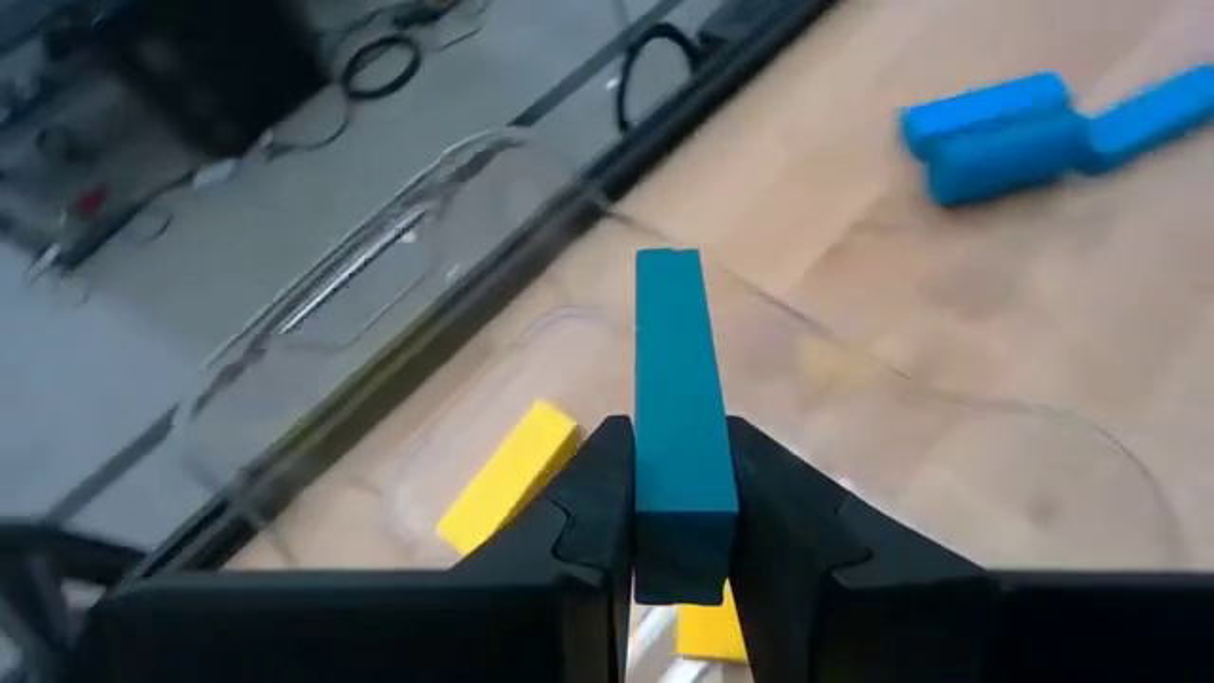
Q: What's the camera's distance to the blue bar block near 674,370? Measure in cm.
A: 10
